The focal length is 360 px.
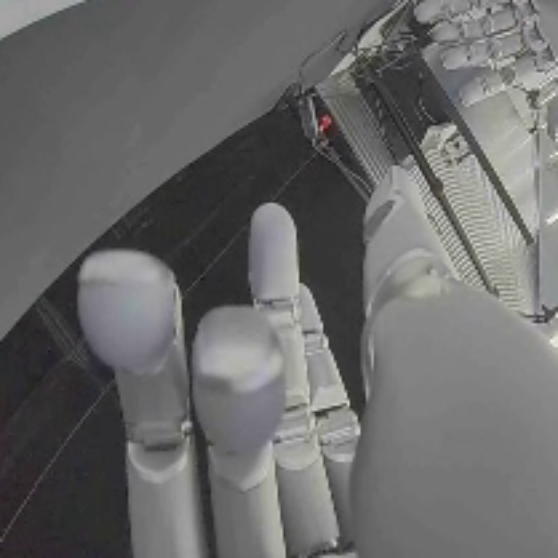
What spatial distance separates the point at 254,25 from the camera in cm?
33.3

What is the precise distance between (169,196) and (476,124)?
0.657 m

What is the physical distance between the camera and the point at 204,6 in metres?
0.247

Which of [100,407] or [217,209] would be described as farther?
[217,209]

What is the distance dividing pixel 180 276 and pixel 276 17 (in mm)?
530

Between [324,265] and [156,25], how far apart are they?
2.621ft

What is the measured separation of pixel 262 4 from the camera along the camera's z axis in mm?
307

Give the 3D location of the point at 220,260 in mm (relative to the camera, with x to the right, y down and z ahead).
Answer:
(-136, -35, 849)

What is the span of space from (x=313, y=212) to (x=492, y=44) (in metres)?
0.720

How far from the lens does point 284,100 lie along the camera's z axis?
2.165 feet

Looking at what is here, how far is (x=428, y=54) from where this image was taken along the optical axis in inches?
22.64

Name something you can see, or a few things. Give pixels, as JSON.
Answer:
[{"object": "black table", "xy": [20, 337]}]

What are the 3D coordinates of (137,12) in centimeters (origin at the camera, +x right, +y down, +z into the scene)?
(-9.2, -12.5, 19.8)

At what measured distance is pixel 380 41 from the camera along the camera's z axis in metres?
0.777

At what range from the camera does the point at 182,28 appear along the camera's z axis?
0.250 m

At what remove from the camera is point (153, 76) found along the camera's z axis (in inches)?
10.81

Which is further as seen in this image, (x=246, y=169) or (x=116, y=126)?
(x=246, y=169)
